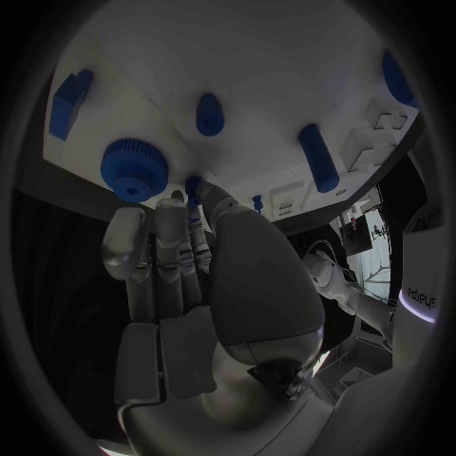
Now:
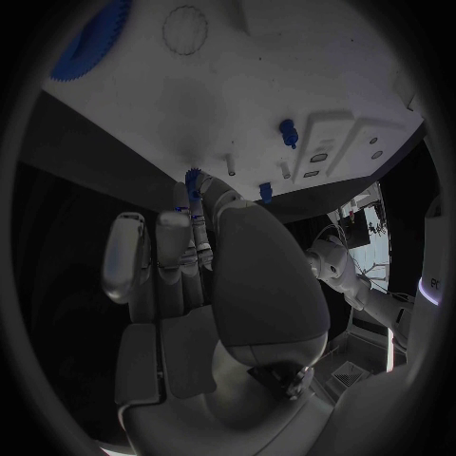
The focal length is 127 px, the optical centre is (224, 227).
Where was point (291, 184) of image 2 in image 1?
[273, 217]
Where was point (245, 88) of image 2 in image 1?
[227, 191]
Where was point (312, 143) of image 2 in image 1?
[276, 202]
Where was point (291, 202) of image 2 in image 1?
[280, 225]
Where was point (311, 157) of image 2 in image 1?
[279, 206]
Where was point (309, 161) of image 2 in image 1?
[279, 208]
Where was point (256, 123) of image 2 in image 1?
[237, 199]
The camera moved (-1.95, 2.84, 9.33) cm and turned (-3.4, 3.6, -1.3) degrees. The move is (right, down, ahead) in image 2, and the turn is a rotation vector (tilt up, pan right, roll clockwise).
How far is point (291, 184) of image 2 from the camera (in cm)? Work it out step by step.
In image 1: (273, 217)
Lens distortion: too large to triangulate
Depth by eye ≈ 20.8 cm
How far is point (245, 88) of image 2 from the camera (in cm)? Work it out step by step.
In image 1: (227, 191)
Lens distortion: too large to triangulate
Depth by eye ≈ 6.6 cm
